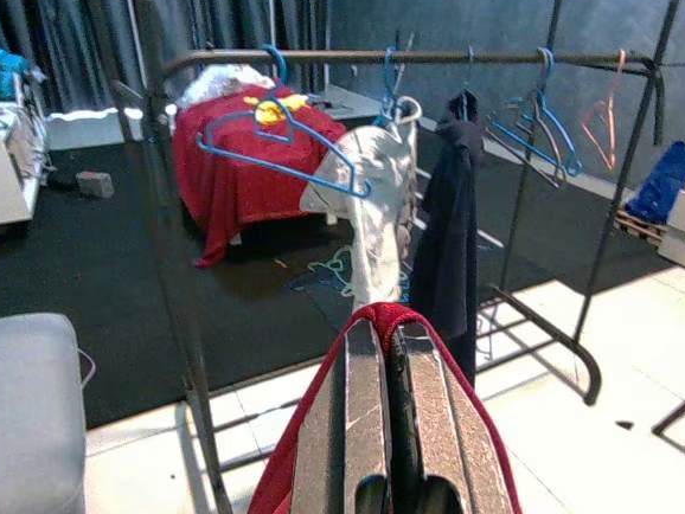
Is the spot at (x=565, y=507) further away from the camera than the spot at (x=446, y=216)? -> Yes
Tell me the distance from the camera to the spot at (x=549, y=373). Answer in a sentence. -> In camera coordinates, the spot at (x=549, y=373) has a depth of 1408 mm.
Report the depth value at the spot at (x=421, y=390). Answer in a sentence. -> Seen from the camera, the spot at (x=421, y=390) lies at a depth of 79 mm.
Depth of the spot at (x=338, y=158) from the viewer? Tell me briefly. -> The camera depth at the spot at (x=338, y=158) is 713 mm.
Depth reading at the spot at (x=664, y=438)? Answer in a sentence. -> The range from the camera to the spot at (x=664, y=438) is 1194 mm.
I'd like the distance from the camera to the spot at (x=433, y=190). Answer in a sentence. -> Along the camera's viewing axis, the spot at (x=433, y=190) is 813 mm out.
